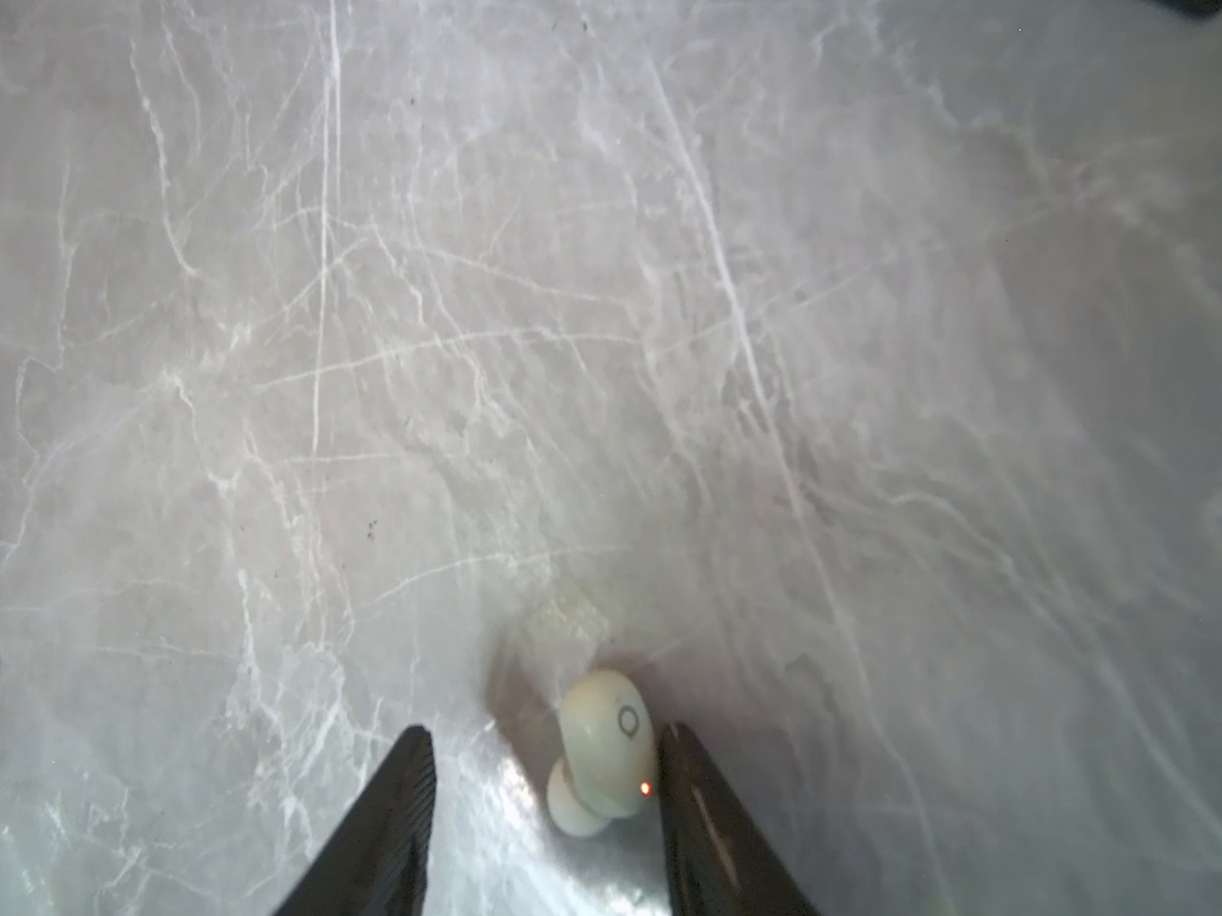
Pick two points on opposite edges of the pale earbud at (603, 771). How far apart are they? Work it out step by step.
Actual size: about 2.9 cm
Edge pixels: (593, 834), (620, 674)
Size in the image = sqrt((620 - 593)^2 + (834 - 674)^2) = 162 px
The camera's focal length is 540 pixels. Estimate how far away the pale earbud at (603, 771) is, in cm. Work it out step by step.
Distance from the camera = focal length * actual size / size in the image = 540 * 2.9 / 162 = 9.7 cm
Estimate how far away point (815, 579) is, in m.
0.092
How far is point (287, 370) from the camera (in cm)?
13.7
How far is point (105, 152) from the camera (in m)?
0.171
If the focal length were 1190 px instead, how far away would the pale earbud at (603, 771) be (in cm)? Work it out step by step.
Distance from the camera = focal length * actual size / size in the image = 1190 * 2.9 / 162 = 21.3 cm
